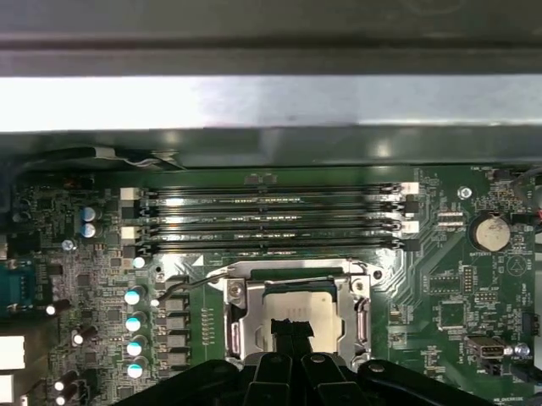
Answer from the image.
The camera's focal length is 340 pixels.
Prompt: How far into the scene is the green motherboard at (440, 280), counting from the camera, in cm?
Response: Roughly 19.9cm.

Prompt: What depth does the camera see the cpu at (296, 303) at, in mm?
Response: Somewhere near 188mm.

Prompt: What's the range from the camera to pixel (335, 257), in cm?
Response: About 19.5cm.

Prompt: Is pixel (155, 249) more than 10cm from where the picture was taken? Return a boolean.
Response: True

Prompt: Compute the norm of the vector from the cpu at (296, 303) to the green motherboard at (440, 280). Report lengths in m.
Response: About 0.088m apart.

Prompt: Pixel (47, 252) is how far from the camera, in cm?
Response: Around 19.2cm.

